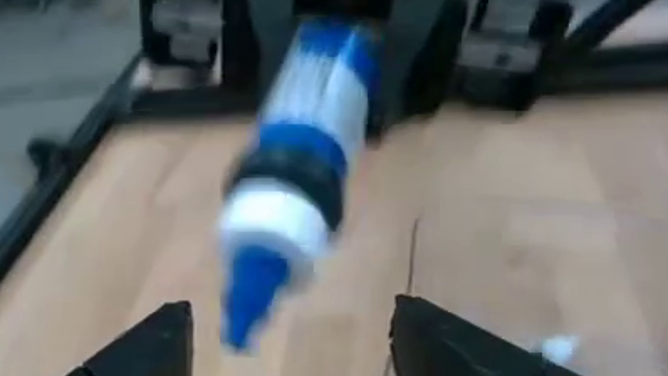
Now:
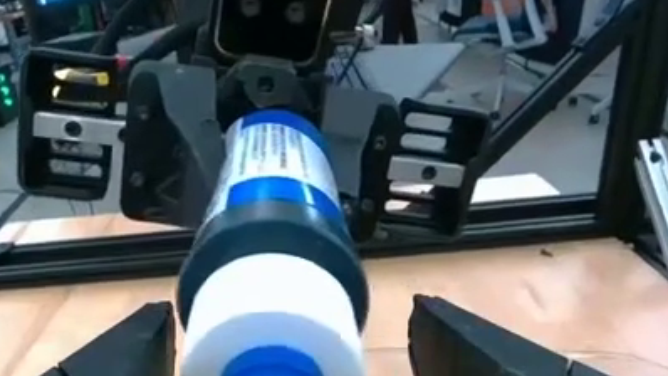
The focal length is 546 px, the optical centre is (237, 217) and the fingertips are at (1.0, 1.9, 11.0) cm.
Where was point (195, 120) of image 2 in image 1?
[274, 19]
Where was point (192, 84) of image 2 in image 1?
out of view
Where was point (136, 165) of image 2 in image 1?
[231, 57]
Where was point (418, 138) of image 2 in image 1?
[502, 17]
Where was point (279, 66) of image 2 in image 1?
out of view
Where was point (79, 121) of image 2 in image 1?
[189, 21]
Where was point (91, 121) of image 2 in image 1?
[198, 21]
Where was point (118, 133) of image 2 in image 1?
[221, 28]
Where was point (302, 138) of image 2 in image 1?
[335, 65]
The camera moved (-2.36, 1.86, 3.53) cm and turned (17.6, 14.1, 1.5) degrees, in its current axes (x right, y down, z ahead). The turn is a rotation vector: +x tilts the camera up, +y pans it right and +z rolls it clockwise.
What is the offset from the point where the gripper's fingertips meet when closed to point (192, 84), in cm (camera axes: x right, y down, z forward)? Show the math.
Match in image 1: out of view, so can't triangulate
Depth ≈ 18.4 cm
Right of the camera = (x − centre x) × depth ÷ focal length = (192 − 237) × 18.4 ÷ 546 = -1.5 cm
Down from the camera = (y − centre y) × depth ÷ focal length = (84 − 217) × 18.4 ÷ 546 = -4.5 cm
From the fingertips = (right, down, depth) − fingertips = (-1.5, -4.5, 18.4) − (1.0, 1.9, 11.0) = (-2.5, -6.4, 7.4) cm
Is that point where the fingertips would close? no
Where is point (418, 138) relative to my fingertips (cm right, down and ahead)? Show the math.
Match in image 1: (502, 17)
Lens distortion: small
Without the rotation = (502, 17) rotated by (-17.6, -14.1, -1.5) degrees = (338, 198)
Parallax in x = 338 − 418 = -80 px
Pixels from centre = 338 − 237 = 101 px
Depth = (focal length × move right − pixels from centre × move ahead) ÷ parallax = (546 × (-2.36) − 101 × 3.53) ÷ (-80) = (-1288.56 − 356.53) ÷ (-80) = -1645.09 ÷ (-80) = 20.6 cm
Right of the camera = (x − centre x) × depth ÷ focal length = (418 − 237) × 20.6 ÷ 546 = 6.8 cm
Down from the camera = (y − centre y) × depth ÷ focal length = (138 − 217) × 20.6 ÷ 546 = -3.0 cm
From the fingertips = (right, down, depth) − fingertips = (6.8, -3.0, 20.6) − (1.0, 1.9, 11.0) = (5.8, -4.9, 9.6) cm
Is that point where the fingertips would close? no
